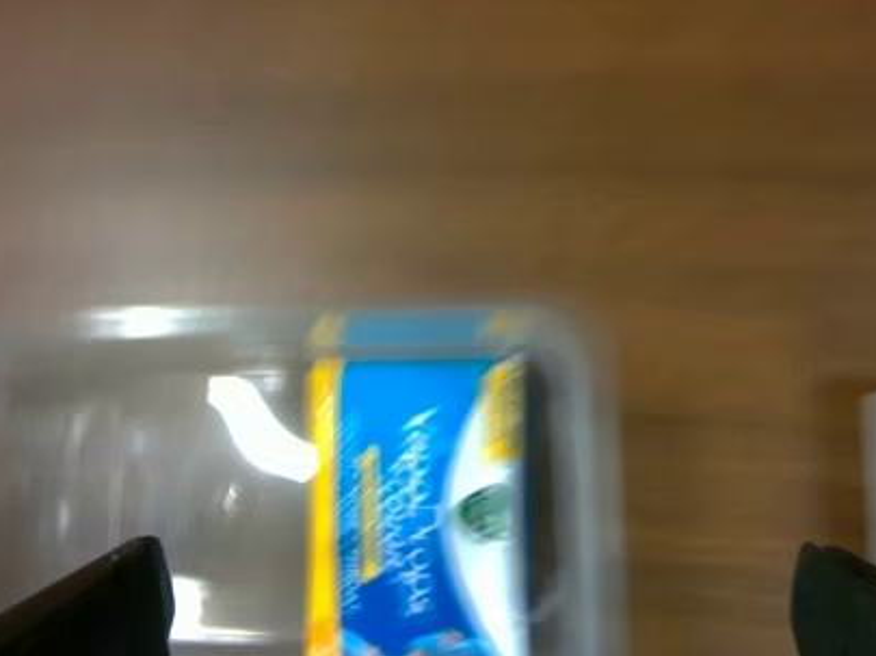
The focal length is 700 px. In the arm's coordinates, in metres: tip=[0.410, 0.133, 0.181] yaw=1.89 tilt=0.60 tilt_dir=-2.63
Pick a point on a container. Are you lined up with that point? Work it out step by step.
Container: at (27, 444)
Where the gripper would land if lowered straight down: (562, 479)
Offset right in the picture ≈ -0.249 m
Offset up in the picture ≈ 0.009 m
Picture right, in the arm's axes = (cos(yaw), sin(yaw)) = (cos(1.89), sin(1.89)) = (-0.314, 0.949)
Picture up, in the arm's axes = (-sin(yaw), cos(yaw)) = (-0.949, -0.314)
Move = offset right × picture right + offset up × picture up = -0.249 × (-0.314, 0.949) + 0.009 × (-0.949, -0.314) = (0.070, -0.239) m
New position = tip + move = (0.410, 0.133) + (0.070, -0.239) = (0.480, -0.106) m
Distance to move = √(0.070² + (-0.239)²) = 0.249 m
Lined up (within 0.02 m)? 0.249 ≥ 0.02, so no
